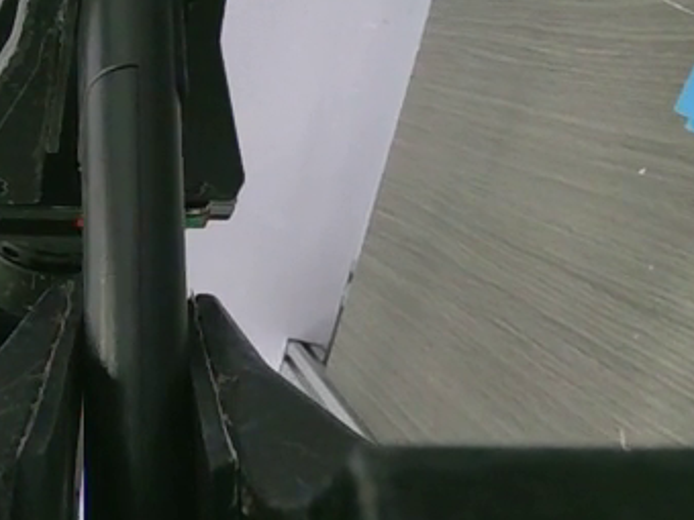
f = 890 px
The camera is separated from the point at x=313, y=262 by 0.775 m.
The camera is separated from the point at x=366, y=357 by 0.644 m.
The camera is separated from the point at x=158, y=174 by 0.118 m.
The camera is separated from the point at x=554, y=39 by 0.504 m.
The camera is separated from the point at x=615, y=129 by 0.448 m.
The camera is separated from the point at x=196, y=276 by 0.746 m.
